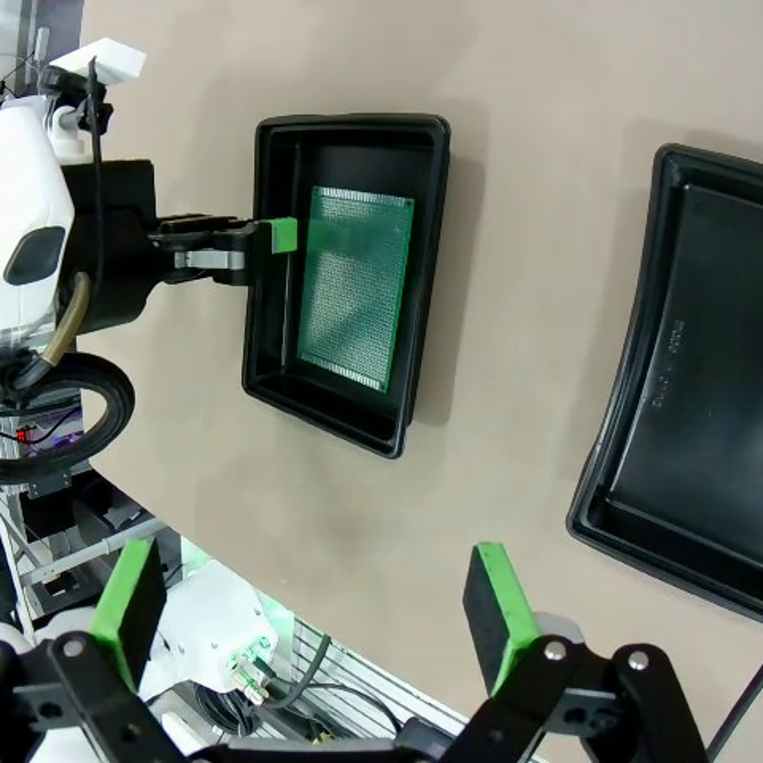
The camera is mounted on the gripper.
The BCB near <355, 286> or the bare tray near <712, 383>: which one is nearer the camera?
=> the bare tray
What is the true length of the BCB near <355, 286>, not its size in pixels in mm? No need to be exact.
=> 119 millimeters
